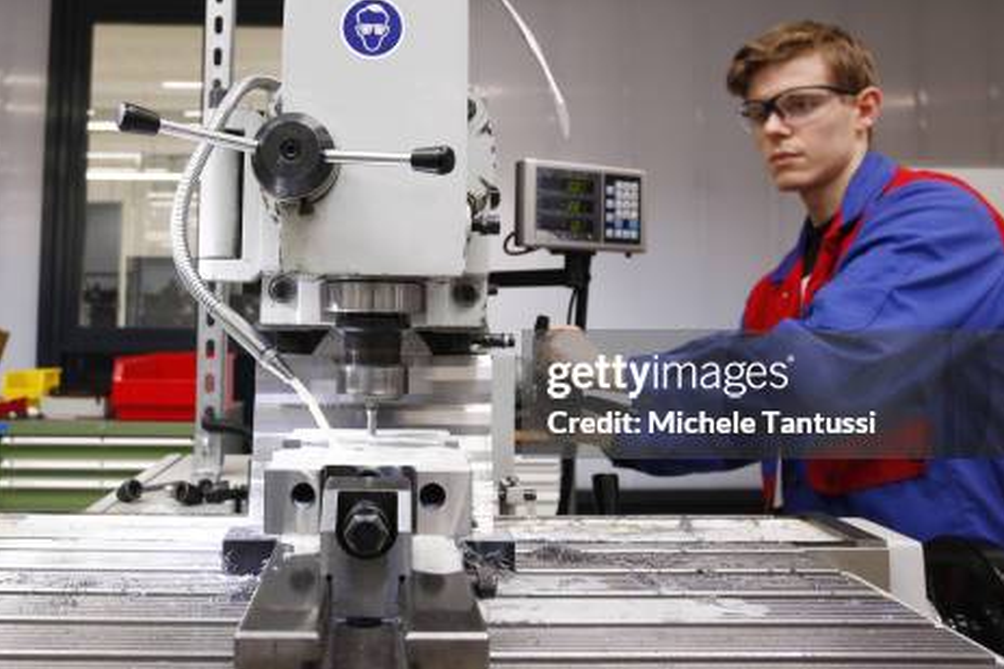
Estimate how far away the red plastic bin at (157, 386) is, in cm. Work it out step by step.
Endpoints: (109, 386), (196, 386)
Real size ≈ 24.9 cm
Apparent size = 196 - 109 = 87 px
Focal length ≈ 840 px
Distance from the camera = focal length * real size / apparent size = 840 * 24.9 / 87 = 240.4 cm
